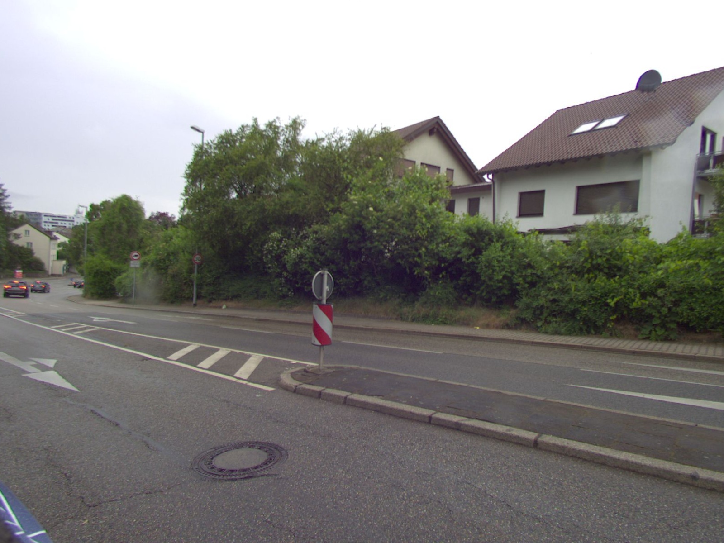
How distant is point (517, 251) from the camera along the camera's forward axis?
1517cm

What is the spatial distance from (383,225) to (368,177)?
2.50 m

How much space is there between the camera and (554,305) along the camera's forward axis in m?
13.4

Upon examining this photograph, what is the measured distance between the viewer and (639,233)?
13.7 meters

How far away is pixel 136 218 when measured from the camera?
1886 inches

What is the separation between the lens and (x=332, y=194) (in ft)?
67.9

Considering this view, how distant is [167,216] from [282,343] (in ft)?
184

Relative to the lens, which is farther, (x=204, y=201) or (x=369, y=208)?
(x=204, y=201)

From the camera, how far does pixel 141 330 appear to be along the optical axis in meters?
14.3

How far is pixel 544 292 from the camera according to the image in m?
13.6

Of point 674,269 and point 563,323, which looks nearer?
point 674,269

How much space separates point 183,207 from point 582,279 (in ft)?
66.4

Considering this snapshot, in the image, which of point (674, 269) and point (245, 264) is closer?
point (674, 269)

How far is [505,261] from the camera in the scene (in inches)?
582

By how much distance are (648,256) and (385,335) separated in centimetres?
777

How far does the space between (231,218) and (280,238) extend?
5.85 m

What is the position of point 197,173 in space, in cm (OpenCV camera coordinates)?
(-884, -512, 2418)

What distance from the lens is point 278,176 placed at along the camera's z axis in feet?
73.0

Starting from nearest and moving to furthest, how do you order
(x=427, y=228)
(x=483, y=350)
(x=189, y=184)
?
(x=483, y=350)
(x=427, y=228)
(x=189, y=184)

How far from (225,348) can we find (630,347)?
30.7ft

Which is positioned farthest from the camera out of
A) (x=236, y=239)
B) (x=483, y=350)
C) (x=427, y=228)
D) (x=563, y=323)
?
(x=236, y=239)

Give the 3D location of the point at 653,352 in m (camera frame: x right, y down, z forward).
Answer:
(6.51, 1.76, 10.15)

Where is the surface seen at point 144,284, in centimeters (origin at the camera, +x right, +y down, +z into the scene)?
(-1546, 88, 3189)
